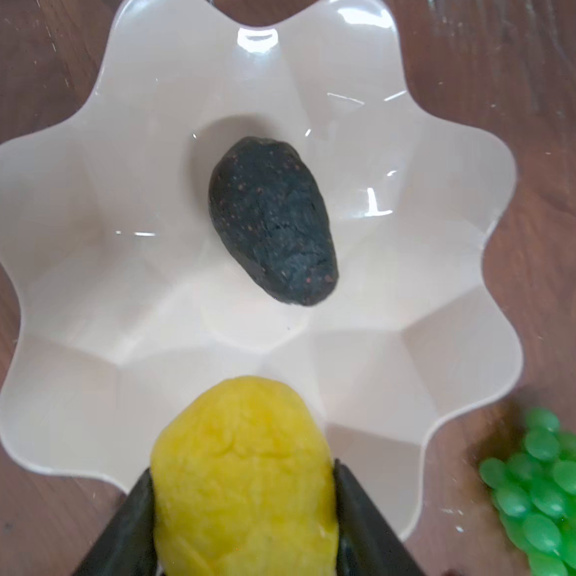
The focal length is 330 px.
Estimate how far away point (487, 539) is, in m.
0.25
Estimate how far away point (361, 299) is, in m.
0.21
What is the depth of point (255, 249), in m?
0.16
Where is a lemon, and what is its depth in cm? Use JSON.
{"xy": [241, 457], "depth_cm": 7.8}
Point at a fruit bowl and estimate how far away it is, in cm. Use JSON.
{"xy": [148, 319], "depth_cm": 18.9}
